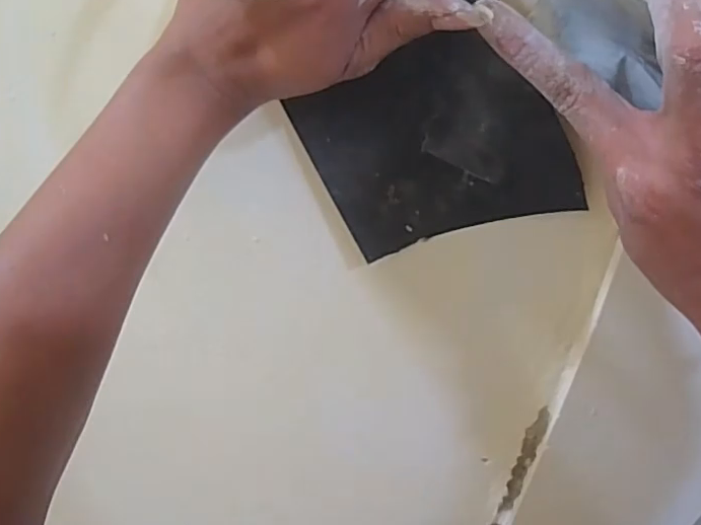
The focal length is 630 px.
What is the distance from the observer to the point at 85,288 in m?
0.215

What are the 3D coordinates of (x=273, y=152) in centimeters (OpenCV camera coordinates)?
(-3.9, -5.5, 31.2)

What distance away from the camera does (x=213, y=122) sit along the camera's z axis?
0.251 metres

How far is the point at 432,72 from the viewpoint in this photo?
26.0cm

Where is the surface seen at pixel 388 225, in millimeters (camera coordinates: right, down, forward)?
(20, -19, 319)

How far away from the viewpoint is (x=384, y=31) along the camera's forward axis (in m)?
0.224

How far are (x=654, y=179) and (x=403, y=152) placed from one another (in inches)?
5.12

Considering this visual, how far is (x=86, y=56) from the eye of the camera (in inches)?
11.86

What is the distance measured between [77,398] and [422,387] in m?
0.238

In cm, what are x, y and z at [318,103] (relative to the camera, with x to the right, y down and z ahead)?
(-1.6, -7.4, 28.8)

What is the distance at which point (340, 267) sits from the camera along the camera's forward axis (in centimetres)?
35.3

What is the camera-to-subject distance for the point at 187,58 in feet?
0.775

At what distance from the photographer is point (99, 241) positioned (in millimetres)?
215

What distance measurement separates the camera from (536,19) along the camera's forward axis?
0.746ft
